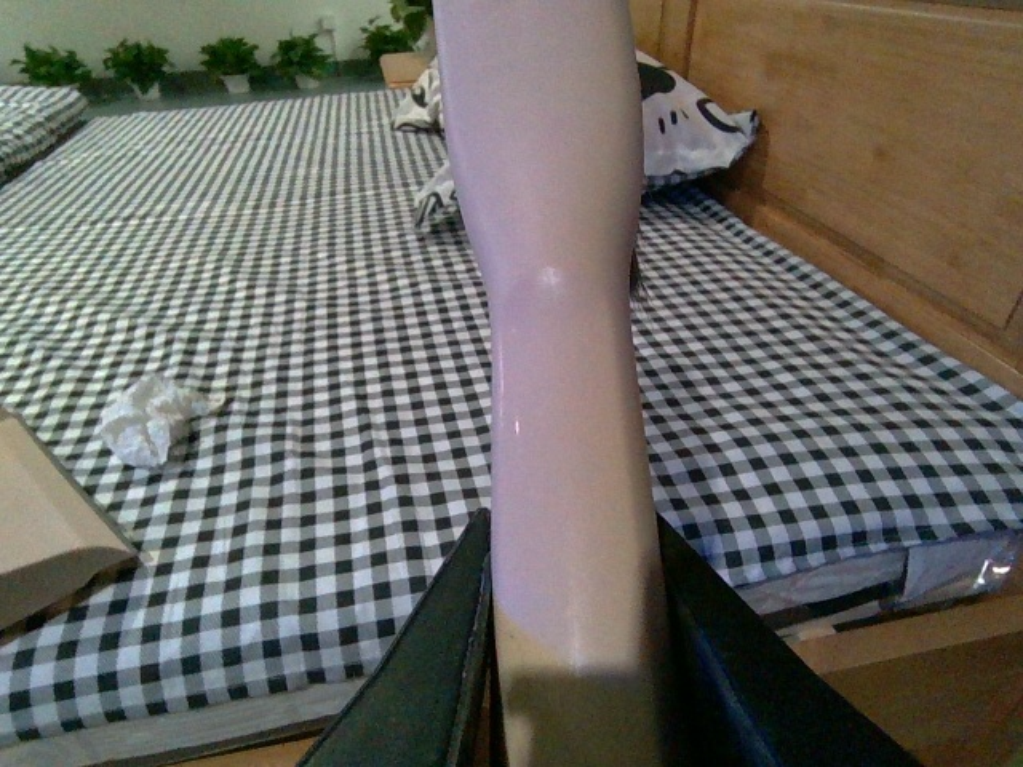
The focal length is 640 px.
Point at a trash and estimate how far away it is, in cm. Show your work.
Pixel: (149, 419)
Edges: (116, 455), (182, 386)
Size in pixels = sqrt((182 - 116)^2 + (455 - 386)^2) = 95 px
Actual size: about 6.8 cm
Depth = focal length * actual size / size in pixels = 640 * 6.8 / 95 = 45.8 cm
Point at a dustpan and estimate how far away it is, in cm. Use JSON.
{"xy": [40, 537], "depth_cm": 35.0}
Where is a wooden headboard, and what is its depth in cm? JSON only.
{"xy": [863, 146], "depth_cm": 62.1}
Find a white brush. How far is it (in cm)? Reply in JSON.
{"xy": [553, 286], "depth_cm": 9.7}
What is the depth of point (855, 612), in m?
0.427
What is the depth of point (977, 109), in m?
0.504
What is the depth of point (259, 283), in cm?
68.3
